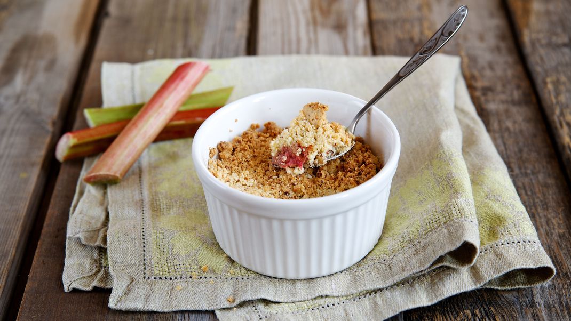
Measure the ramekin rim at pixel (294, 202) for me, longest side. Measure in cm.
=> 8.7 cm
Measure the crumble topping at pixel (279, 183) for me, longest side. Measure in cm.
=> 7.8 cm
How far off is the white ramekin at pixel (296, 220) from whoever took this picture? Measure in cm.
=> 35.7 cm
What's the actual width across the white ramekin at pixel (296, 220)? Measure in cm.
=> 9.3 cm
